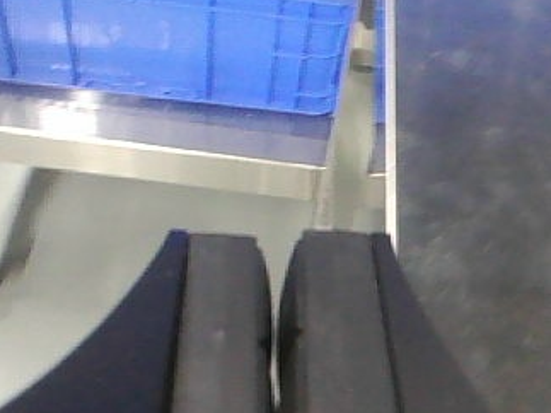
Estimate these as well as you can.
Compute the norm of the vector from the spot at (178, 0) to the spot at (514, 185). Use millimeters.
477 millimeters
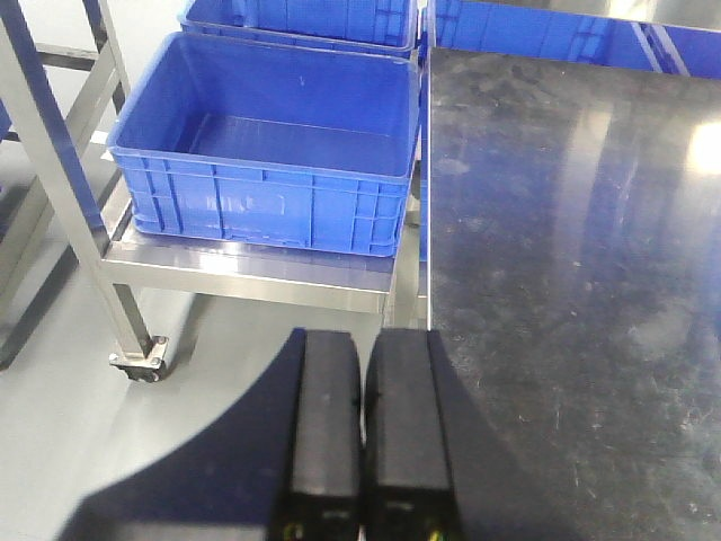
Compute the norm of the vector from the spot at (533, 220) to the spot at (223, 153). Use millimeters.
718 millimeters
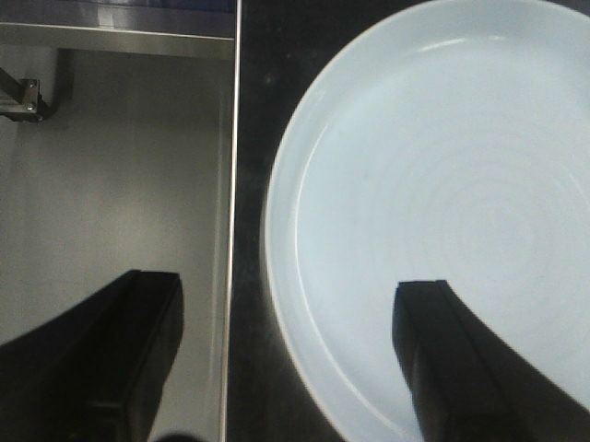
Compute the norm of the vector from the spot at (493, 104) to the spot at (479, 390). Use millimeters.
150 millimeters
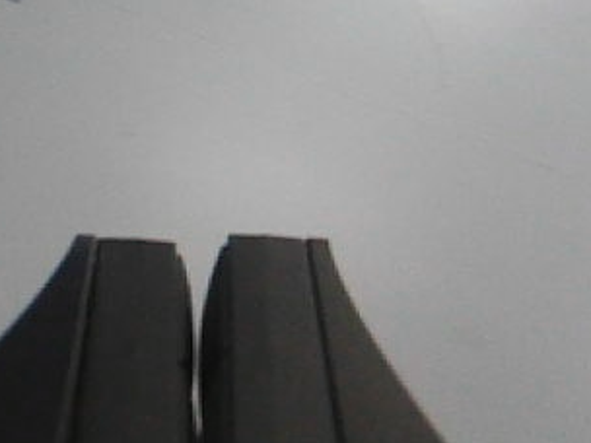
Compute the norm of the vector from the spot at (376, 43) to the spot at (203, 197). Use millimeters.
442 millimeters
